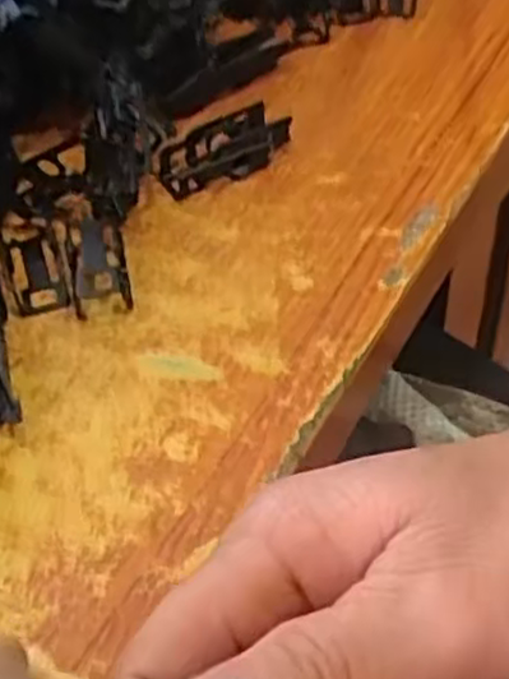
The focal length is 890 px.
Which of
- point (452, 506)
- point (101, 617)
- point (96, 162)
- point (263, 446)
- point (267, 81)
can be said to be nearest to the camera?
point (452, 506)

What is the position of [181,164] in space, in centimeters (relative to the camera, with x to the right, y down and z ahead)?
(-2.8, -6.7, 35.3)

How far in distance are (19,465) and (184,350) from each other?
2.44 inches

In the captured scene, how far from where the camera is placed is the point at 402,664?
0.158 m

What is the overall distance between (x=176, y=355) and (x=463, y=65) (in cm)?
19.8

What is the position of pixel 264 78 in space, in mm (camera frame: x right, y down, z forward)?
(5, -112, 393)

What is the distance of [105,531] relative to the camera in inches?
9.58

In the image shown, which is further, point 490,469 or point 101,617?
point 101,617

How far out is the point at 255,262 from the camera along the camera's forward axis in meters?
0.314

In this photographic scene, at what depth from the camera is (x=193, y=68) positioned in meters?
0.379

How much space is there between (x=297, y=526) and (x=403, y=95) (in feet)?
0.813

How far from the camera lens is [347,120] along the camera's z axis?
372mm

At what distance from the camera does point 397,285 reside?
300mm

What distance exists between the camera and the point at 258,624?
7.04 inches

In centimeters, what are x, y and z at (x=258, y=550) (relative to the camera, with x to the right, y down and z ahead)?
(0.1, 4.3, 18.1)

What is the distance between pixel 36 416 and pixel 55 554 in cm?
5.0

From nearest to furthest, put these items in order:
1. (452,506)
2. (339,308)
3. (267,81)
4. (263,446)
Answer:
(452,506)
(263,446)
(339,308)
(267,81)

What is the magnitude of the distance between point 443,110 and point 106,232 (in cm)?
14.9

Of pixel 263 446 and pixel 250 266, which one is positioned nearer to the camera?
pixel 263 446

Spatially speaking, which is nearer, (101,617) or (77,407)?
(101,617)

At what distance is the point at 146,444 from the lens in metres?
0.263

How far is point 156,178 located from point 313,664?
23.2 centimetres

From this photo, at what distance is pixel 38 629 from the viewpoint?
8.89 inches
